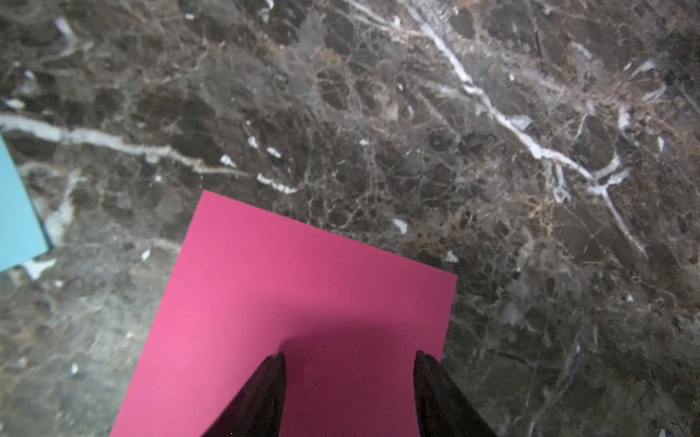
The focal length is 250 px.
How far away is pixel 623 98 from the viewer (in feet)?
0.508

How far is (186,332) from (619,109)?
0.262 metres

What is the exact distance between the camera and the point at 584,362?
0.129 metres

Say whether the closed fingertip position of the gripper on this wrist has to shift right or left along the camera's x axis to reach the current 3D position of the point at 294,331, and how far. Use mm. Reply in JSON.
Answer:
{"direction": "left", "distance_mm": 22}

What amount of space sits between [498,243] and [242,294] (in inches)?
4.89

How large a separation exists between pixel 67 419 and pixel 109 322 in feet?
0.104

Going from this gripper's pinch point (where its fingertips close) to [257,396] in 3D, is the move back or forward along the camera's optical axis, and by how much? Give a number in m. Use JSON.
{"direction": "back", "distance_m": 0.024}

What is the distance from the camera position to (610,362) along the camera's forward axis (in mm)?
132

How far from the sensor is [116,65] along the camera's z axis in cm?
10.0

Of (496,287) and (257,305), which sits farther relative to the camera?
(496,287)

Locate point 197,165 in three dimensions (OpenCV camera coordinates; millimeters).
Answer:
(-62, -23, 102)

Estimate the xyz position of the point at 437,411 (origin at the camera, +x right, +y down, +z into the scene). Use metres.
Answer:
(0.026, 0.050, 0.070)

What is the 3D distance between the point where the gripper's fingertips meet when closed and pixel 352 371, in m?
0.010

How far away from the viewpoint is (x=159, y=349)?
9.2 centimetres

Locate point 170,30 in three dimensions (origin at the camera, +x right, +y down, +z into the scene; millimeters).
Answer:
(-76, -79, 106)

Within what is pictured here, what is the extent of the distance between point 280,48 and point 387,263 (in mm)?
106

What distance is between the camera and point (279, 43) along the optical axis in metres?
0.115

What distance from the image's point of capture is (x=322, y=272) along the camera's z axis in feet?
0.344

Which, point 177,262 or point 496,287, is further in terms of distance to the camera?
point 496,287

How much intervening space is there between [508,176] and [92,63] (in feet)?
0.642

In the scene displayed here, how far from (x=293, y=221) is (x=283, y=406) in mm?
69

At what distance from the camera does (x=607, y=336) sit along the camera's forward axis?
133 millimetres

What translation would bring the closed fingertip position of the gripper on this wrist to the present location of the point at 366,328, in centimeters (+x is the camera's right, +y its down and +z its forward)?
(0.8, -0.9, 1.0)

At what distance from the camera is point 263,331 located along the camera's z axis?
9.8 centimetres

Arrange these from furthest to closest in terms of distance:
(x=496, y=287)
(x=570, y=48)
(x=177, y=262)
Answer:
1. (x=570, y=48)
2. (x=496, y=287)
3. (x=177, y=262)

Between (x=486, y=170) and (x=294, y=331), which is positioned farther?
(x=486, y=170)

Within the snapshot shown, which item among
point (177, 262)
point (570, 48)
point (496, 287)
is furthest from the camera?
point (570, 48)
